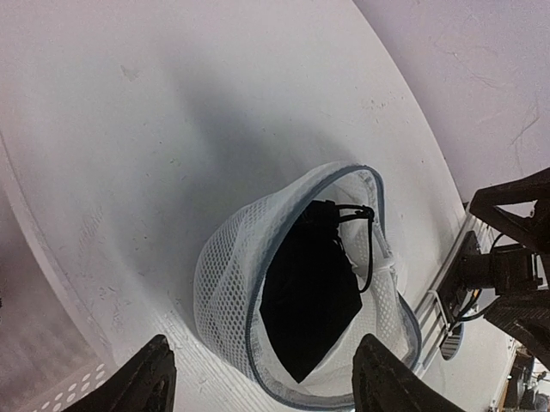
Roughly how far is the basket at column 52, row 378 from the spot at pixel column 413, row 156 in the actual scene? 0.548 m
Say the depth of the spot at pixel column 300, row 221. 0.219 m
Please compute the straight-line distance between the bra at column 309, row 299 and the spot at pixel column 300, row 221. 0.060 m
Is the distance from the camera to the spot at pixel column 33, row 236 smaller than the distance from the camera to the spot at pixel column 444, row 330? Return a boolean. True
